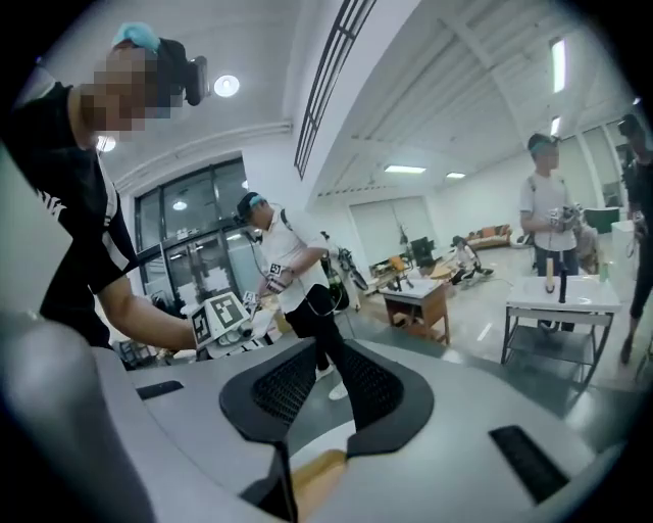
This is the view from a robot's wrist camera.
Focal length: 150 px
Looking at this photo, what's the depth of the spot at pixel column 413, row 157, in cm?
270
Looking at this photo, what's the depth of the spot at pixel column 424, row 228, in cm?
479
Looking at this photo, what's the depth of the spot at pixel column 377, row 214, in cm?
433
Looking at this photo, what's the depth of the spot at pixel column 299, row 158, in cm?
315
